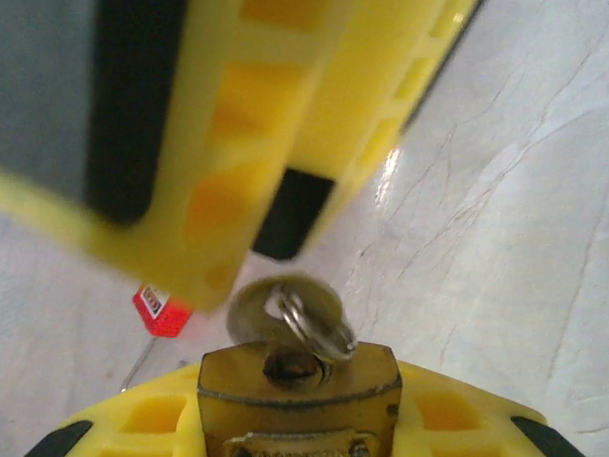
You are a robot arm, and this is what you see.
How far is it from the spot at x=172, y=421 over to the small brass padlock at x=299, y=404? [inches]
around 1.1 in
How far is it from the key at x=281, y=309 over to the red padlock at x=160, y=308? [inches]
around 8.1 in
How far is it from the spot at x=397, y=404 over to the spot at x=312, y=421? [inches]
around 0.6 in
How far is it from the spot at x=47, y=387 over to the spot at x=415, y=314? [inches]
around 12.7 in
How far is it from the spot at x=601, y=37 over to the spot at x=542, y=228? [inches]
around 3.6 in
How far from the camera would you say the red padlock at x=160, y=308 is? [inches]
around 9.9 in
